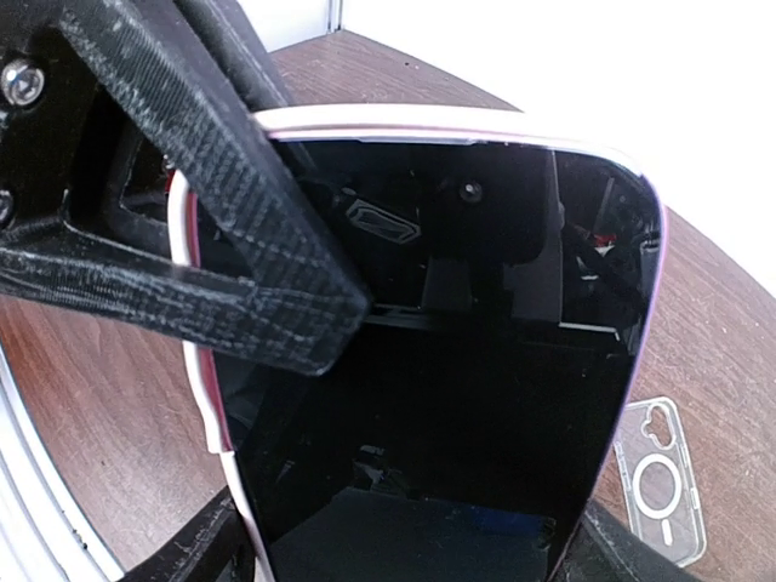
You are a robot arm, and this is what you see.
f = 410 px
Q: What move in the plane normal to the approach direction makes the tool tip face the phone at <440, 457> head-on?
A: 0.7 centimeters to the right, 2.9 centimeters up
